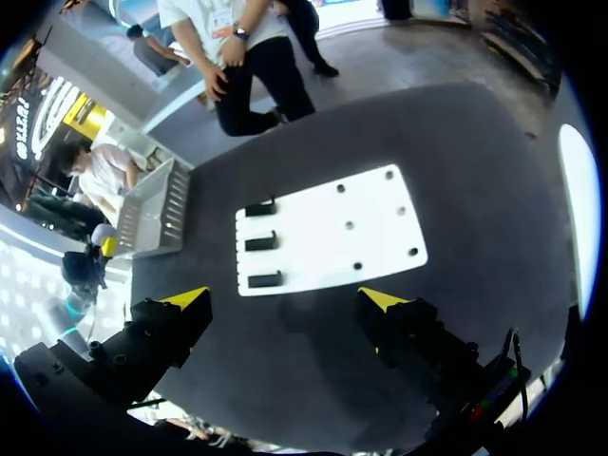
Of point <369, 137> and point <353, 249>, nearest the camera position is point <353, 249>.
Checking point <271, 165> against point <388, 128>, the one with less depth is point <388, 128>.
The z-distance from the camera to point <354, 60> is 140.4 cm.
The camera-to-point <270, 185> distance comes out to 37.0 cm.
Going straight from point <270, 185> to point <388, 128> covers 24.6 cm.
